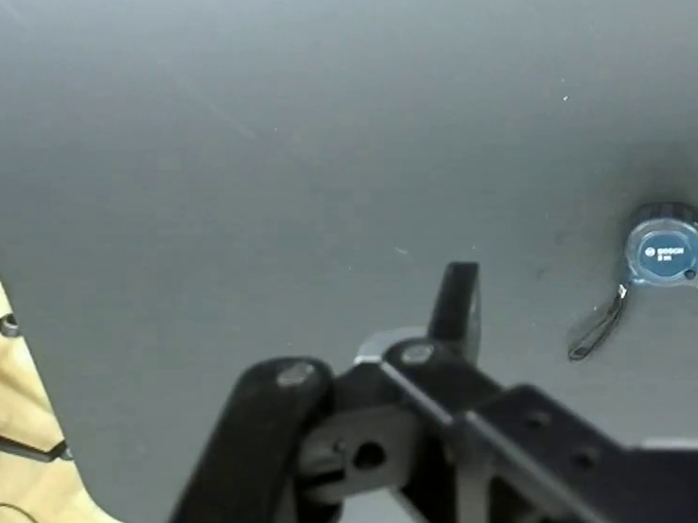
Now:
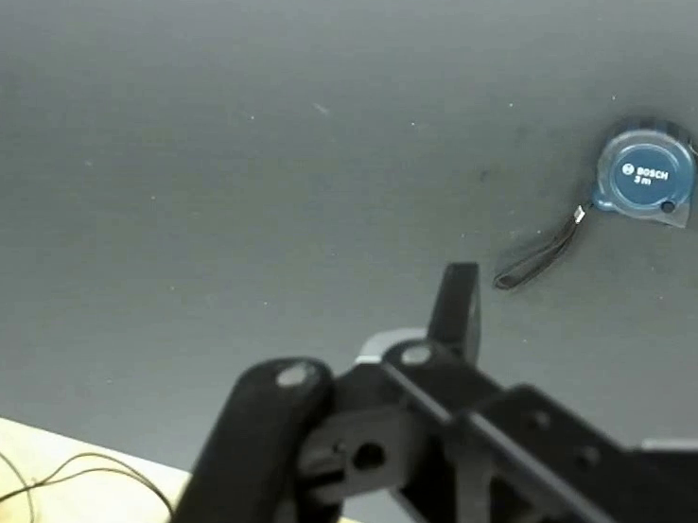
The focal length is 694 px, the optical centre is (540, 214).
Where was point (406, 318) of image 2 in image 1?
hidden
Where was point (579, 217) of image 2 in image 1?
[622, 293]
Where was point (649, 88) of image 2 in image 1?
[652, 180]
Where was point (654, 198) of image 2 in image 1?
[678, 269]
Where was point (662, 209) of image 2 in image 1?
[686, 277]
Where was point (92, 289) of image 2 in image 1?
hidden
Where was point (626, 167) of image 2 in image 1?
[648, 251]
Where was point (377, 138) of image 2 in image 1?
[448, 264]
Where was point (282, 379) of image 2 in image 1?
on the gripper
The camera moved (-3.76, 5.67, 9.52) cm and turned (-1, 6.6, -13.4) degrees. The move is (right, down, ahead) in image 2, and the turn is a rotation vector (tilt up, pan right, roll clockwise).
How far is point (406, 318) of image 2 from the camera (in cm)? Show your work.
In image 1: hidden, so can't triangulate
Depth: about 51.8 cm
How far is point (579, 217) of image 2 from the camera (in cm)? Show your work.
In image 1: (622, 293)
Lens distortion: small
Corrected for the turn = (622, 293) rotated by (1, -6.6, 13.4) degrees = (523, 288)
Disparity in y = 288 - 217 = 71 px
Pixels from centre = 288 - 214 = 74 px
Depth = (focal length * move down - pixels from centre * move ahead) / disparity = (694 * 5.67 - 74 * 9.52) / 71 = (3934.98 - 704.48) / 71 = 3230.5 / 71 = 45.5 cm
